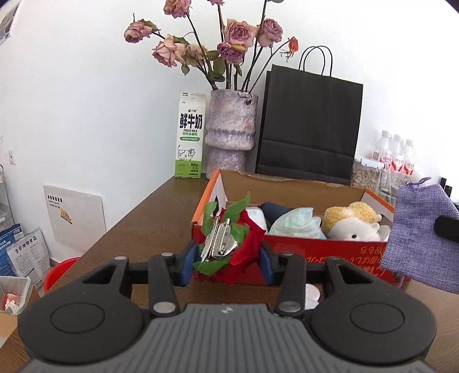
toward the black paper bag at pixel [310, 123], the camera-relative depth direction for the red rose clip: farther
direction to move the crumpled pale blue bag at pixel [298, 224] to reach the milk carton at pixel [191, 135], left or right: left
from the camera's view, the red rose clip is, relative to the crumpled pale blue bag at pixel [298, 224], on the left.
In this photo, the way the red rose clip must go, left or right, to reach the black paper bag at pixel [310, 123] is right.
The horizontal direction the milk carton at pixel [191, 135] must move in the image to reach the red cardboard box at pixel [315, 250] is right.
Horizontal move in the image needed to bring the milk carton at pixel [191, 135] to the plush toy: right.
In distance from the camera, the black paper bag at pixel [310, 123] compared with the crumpled pale blue bag at pixel [298, 224] is farther.
